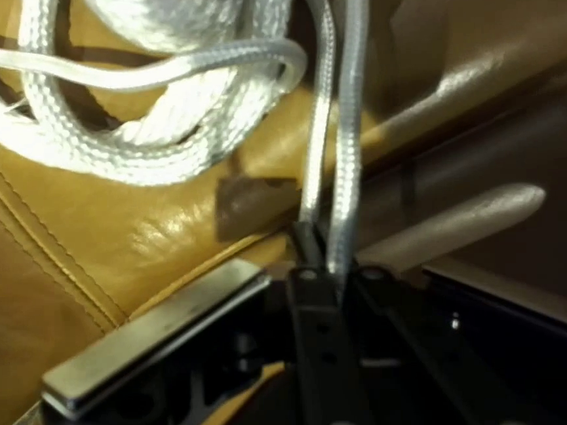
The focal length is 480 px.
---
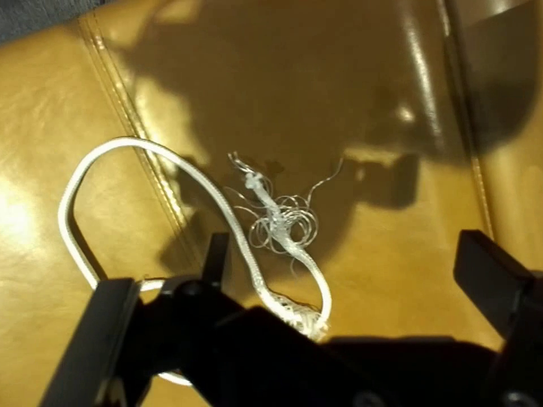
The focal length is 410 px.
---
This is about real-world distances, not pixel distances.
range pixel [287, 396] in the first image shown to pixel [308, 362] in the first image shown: 0.7 centimetres
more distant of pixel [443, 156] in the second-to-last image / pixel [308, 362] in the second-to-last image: Pixel [443, 156] in the second-to-last image
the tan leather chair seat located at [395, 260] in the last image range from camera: 30.9 centimetres
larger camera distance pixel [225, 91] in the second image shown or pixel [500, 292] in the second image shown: Pixel [225, 91] in the second image shown
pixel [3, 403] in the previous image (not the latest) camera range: 17.8 centimetres
